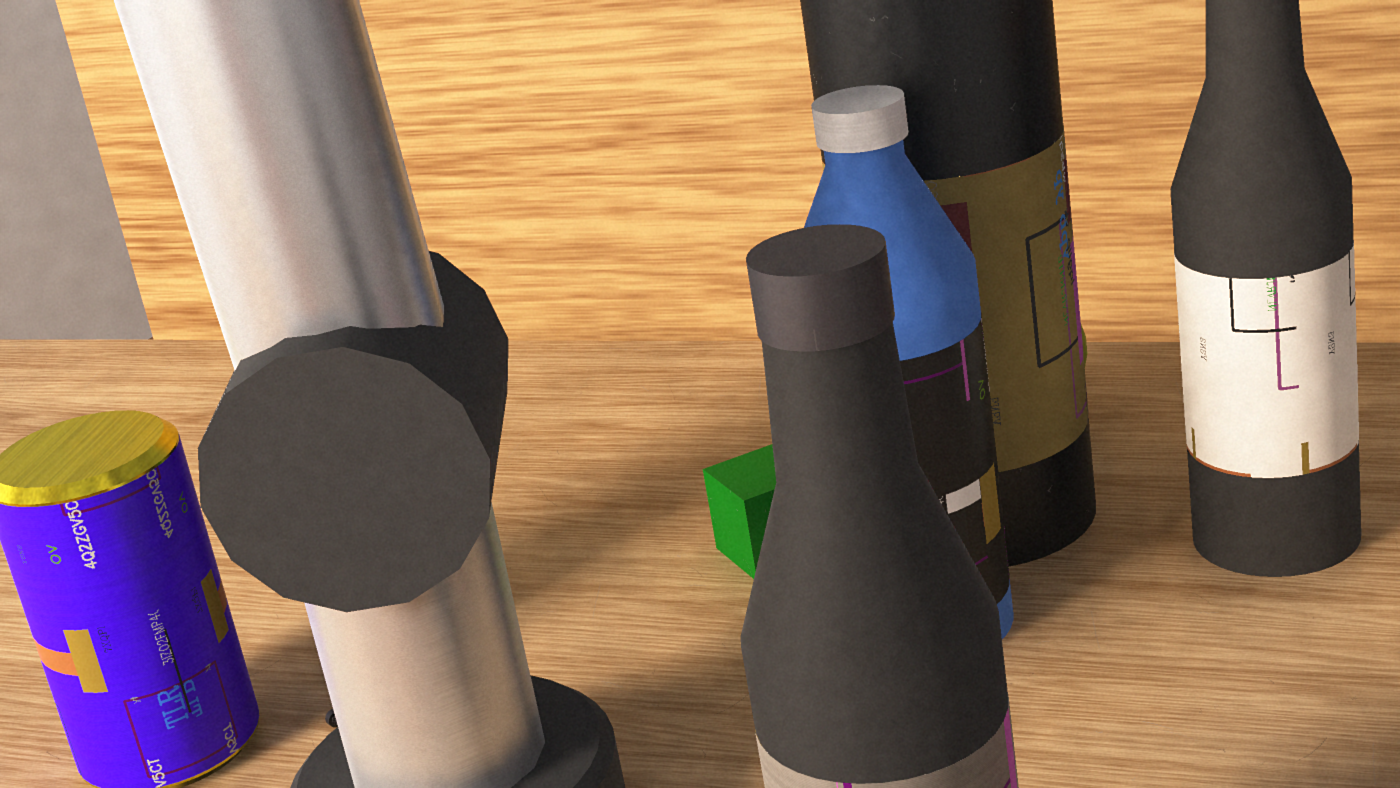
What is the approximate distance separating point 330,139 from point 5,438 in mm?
575

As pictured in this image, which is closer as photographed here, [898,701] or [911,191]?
[898,701]

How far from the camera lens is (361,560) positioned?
0.552 m

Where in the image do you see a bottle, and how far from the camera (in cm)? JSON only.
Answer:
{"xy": [860, 550], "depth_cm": 43.4}

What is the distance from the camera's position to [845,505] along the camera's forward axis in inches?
17.08

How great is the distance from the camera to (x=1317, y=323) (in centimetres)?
67.7

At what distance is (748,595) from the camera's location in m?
0.763

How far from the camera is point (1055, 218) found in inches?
28.12

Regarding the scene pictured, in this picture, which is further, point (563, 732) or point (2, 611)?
point (2, 611)

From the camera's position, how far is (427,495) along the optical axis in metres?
0.545

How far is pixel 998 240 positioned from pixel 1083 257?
443 millimetres

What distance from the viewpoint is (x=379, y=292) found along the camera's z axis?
21.35 inches

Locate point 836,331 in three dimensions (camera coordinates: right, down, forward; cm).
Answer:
(2.8, -1.3, 41.8)

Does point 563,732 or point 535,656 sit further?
point 535,656

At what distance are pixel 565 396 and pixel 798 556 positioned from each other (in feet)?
1.749

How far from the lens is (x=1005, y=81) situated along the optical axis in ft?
2.237

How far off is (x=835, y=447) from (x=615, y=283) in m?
0.826

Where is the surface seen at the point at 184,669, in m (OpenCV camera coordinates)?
(-0.176, 0.094, 0.687)
